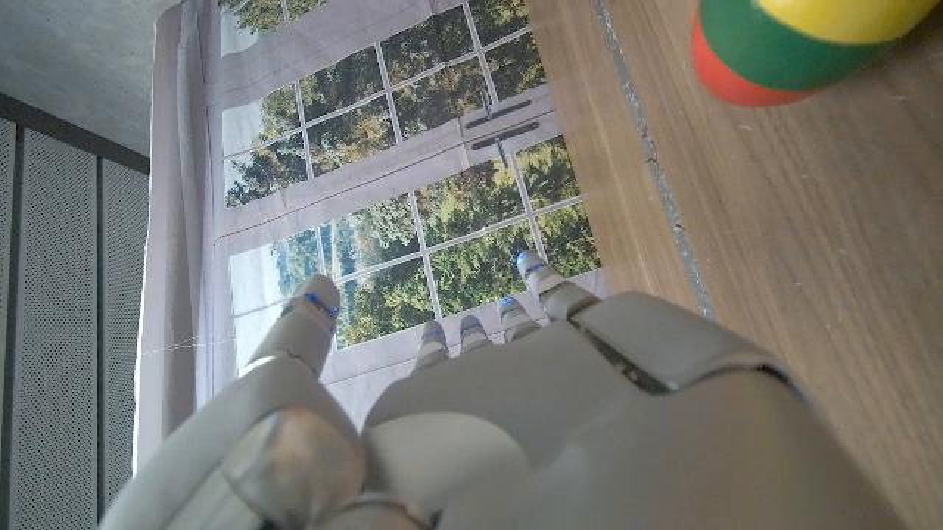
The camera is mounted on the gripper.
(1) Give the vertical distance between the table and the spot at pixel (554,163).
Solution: 1.1 inches.
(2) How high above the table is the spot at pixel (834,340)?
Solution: 0.0 inches.
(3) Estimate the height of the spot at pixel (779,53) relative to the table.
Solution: 1.9 inches.
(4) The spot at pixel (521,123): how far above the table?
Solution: 2.5 inches.
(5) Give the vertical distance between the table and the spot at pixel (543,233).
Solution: 3.0 inches.
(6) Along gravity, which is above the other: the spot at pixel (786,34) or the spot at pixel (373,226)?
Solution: The spot at pixel (373,226).
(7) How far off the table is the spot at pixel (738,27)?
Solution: 2.2 inches.
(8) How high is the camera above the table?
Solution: 5.6 inches.
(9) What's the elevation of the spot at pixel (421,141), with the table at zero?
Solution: 9.9 inches.
